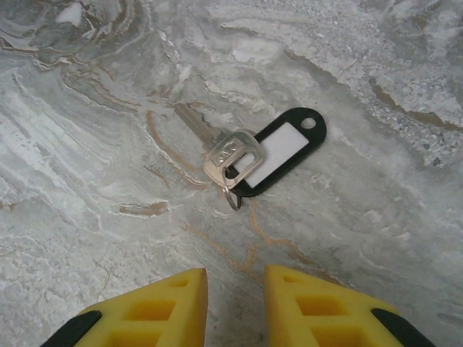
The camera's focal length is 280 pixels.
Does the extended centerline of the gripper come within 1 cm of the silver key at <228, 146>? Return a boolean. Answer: false
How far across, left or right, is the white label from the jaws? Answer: right 2.1 cm
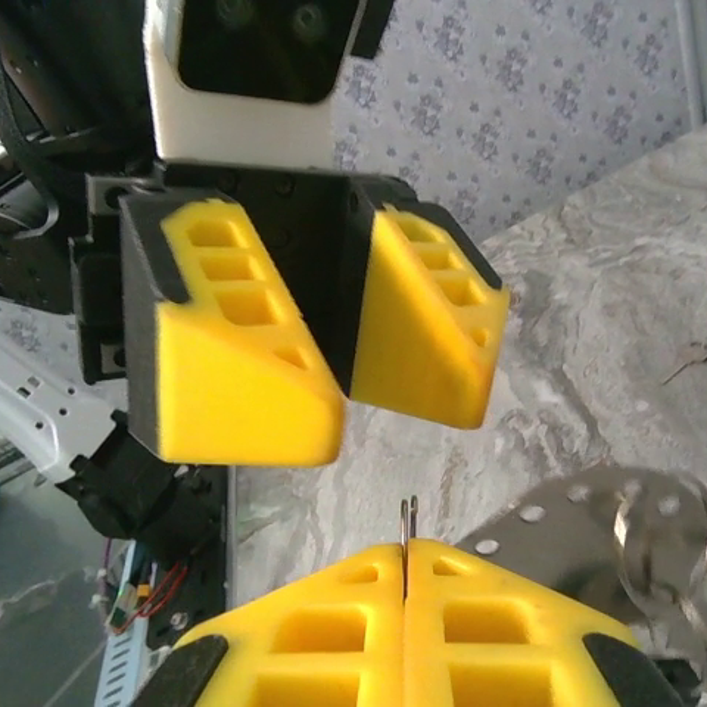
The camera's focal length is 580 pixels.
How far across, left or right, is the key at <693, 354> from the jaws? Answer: right 23.8 cm
